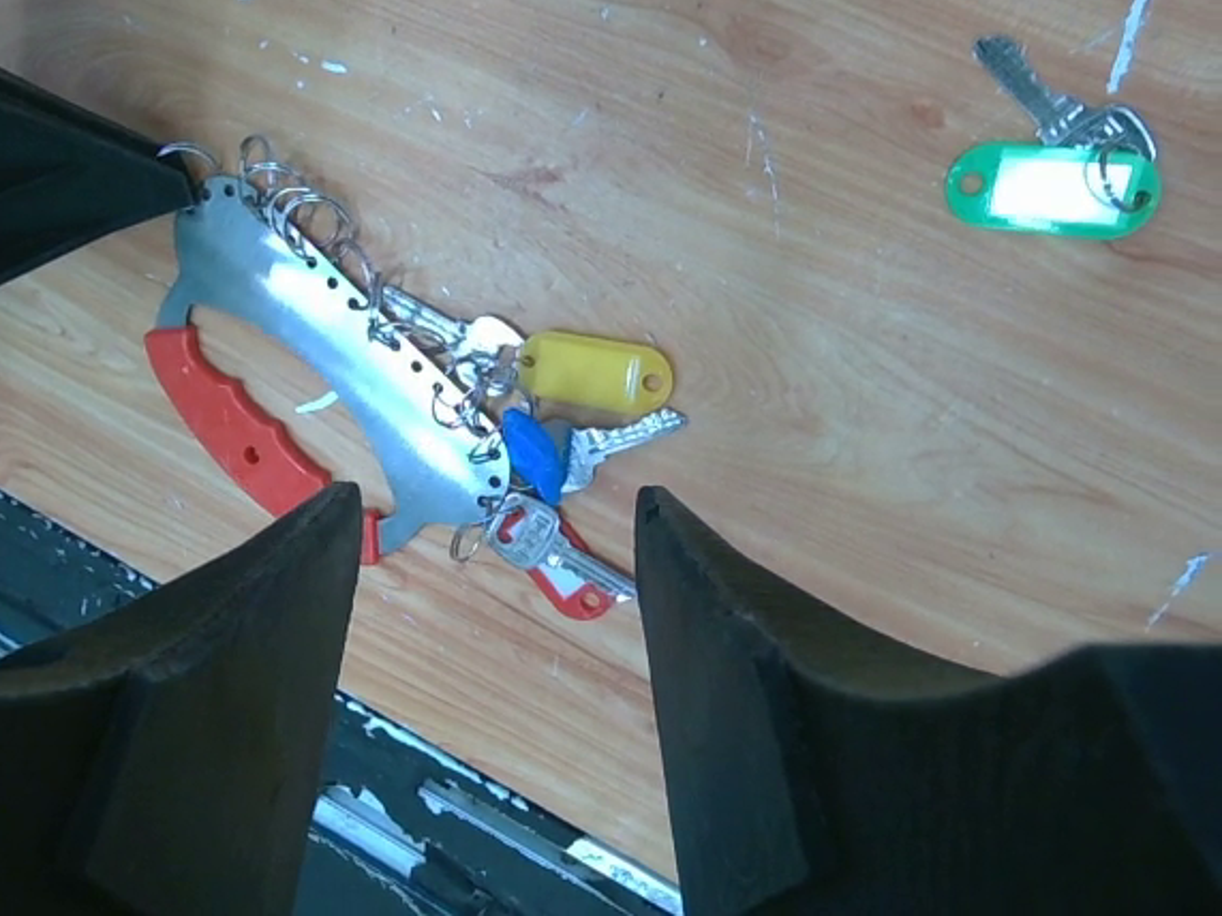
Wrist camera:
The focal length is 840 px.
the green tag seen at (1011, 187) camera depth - 21.6 cm
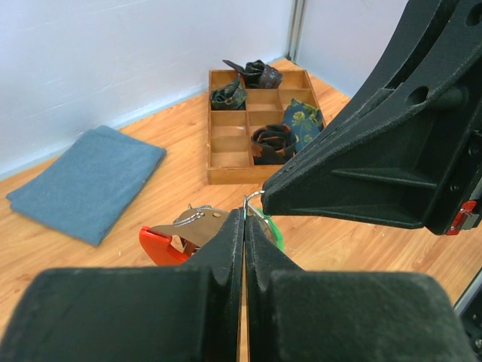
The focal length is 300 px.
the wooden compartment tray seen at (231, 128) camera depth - 69.1 cm
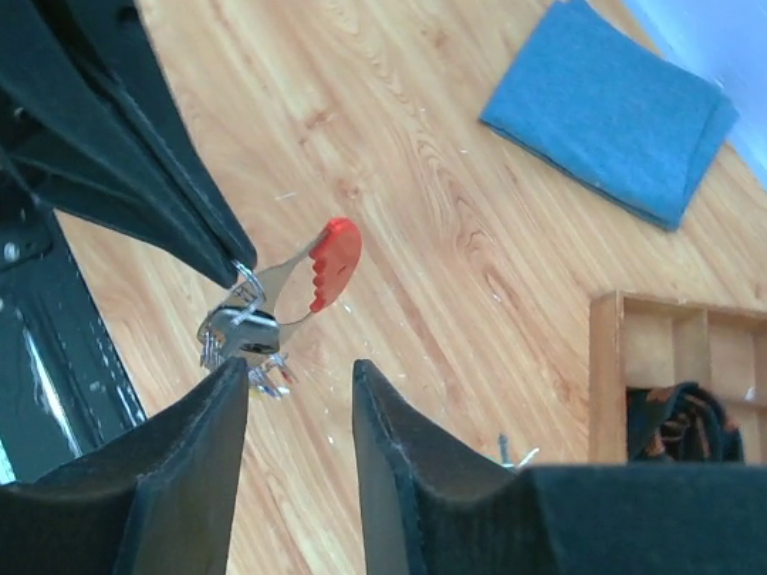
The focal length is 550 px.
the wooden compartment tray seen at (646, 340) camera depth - 55.2 cm
